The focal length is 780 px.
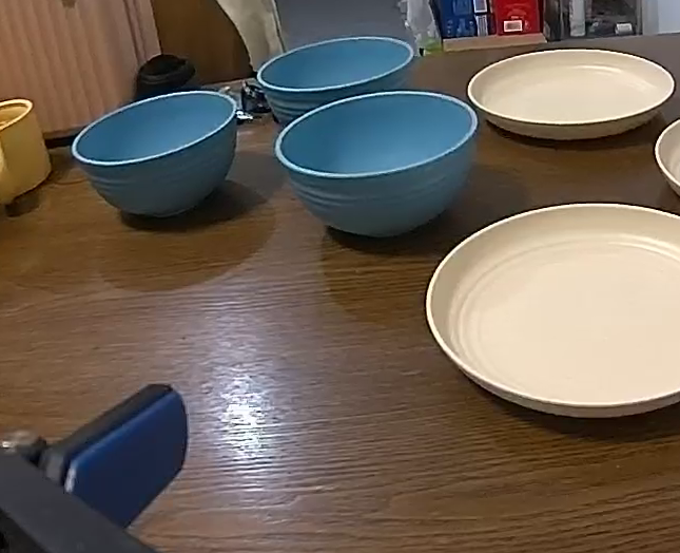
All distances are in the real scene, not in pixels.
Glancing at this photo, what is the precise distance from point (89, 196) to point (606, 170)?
18.67 inches

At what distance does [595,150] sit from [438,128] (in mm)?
147

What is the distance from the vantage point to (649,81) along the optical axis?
27.70 inches

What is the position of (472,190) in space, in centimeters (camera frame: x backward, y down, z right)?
(-61.2, -6.8, 10.5)

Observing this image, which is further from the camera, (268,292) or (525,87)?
(525,87)

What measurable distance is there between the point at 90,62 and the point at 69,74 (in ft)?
0.10

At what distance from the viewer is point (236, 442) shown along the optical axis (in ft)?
1.39

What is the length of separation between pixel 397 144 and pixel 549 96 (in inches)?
8.11

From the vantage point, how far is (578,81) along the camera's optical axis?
2.478 feet

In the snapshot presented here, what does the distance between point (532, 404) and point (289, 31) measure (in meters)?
3.71

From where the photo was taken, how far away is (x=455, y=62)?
87.3 cm

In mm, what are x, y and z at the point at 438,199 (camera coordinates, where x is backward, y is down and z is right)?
(-534, -52, 67)

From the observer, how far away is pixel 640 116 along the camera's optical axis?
0.62 m

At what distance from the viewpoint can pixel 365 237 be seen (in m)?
0.58

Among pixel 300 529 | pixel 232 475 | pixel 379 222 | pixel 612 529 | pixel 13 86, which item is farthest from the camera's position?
pixel 13 86

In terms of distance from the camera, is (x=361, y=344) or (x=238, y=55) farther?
(x=238, y=55)

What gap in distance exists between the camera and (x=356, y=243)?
0.58 meters

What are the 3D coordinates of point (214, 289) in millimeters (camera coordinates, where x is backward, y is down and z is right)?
(-556, 10, -90)

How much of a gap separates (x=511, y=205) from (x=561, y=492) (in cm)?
28.0

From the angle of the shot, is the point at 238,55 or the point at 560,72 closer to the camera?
the point at 560,72

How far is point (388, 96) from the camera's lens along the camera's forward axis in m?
0.62

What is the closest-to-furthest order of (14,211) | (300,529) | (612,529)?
(612,529) < (300,529) < (14,211)

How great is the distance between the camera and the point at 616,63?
74.7cm
